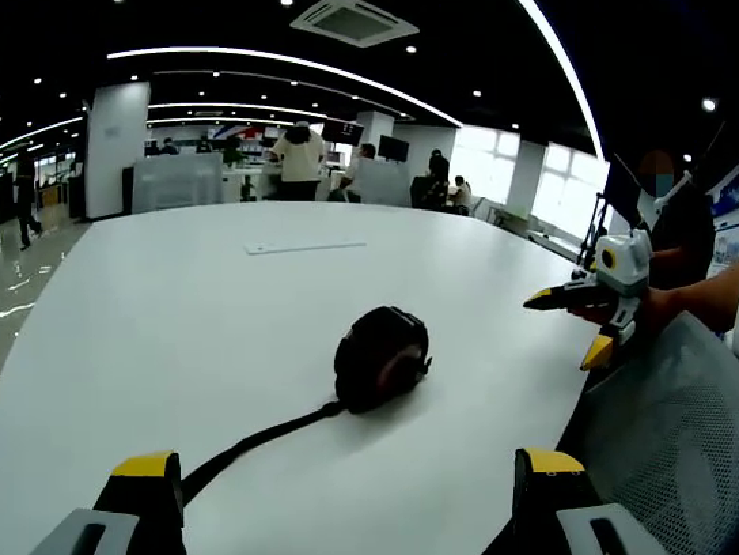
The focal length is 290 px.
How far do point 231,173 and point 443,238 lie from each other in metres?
3.079

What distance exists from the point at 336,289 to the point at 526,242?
4.477ft

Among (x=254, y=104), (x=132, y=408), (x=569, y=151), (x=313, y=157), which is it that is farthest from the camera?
(x=254, y=104)

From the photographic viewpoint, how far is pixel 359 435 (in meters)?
0.210

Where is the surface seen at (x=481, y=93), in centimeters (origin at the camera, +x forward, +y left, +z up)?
(415.5, -199.7, 336.4)

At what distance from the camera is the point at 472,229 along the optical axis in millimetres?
1325

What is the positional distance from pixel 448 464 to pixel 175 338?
308mm

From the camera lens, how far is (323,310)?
0.384 metres

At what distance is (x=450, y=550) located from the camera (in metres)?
0.123

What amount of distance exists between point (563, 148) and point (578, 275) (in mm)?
5021

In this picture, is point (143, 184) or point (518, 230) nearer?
point (143, 184)

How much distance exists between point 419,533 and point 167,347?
0.972 feet

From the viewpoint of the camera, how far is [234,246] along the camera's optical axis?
21.85 inches

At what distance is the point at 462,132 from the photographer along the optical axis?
5.977 m

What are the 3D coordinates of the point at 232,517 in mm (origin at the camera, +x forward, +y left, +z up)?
(122, 88, -150)

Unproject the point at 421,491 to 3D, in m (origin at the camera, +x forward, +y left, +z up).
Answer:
(0.168, -0.040, -0.155)

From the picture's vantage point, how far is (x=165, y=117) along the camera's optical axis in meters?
4.621

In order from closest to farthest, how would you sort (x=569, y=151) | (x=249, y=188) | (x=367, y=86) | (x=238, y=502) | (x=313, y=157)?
(x=238, y=502) → (x=313, y=157) → (x=249, y=188) → (x=569, y=151) → (x=367, y=86)

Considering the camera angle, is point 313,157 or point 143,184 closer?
point 143,184

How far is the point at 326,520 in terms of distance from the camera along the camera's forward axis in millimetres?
137

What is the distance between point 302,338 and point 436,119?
7160 millimetres

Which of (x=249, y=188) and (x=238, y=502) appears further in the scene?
(x=249, y=188)

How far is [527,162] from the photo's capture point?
477.8cm
